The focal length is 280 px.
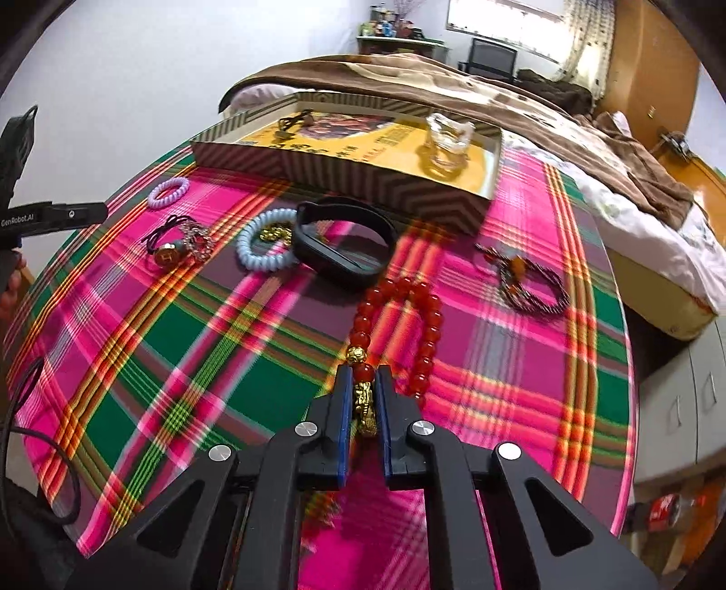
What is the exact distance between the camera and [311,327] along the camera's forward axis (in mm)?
146

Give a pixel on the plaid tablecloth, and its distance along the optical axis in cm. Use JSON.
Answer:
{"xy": [182, 345], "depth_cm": 13.5}

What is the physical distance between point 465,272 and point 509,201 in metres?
0.126

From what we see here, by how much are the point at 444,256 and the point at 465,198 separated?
44 millimetres

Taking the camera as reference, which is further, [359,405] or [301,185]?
[301,185]

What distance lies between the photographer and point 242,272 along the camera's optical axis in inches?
6.58

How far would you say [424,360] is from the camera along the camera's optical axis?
0.435 feet

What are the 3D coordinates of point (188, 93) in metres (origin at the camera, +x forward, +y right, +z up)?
(0.903, -0.877, 1.076)

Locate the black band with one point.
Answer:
[345,245]

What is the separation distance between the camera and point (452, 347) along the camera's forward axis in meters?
0.141

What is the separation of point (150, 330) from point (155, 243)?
0.090m

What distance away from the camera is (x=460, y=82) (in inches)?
31.72

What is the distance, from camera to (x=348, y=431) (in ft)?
0.269

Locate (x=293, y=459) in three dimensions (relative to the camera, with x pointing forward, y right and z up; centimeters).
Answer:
(6.6, -1.8, -4.2)

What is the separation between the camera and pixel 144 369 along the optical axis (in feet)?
0.404

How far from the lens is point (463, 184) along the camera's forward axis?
0.236 meters

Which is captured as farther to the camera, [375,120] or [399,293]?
[375,120]

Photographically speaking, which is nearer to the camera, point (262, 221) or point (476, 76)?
point (262, 221)

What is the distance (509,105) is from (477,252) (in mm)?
1147

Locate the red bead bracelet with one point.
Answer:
(427, 313)
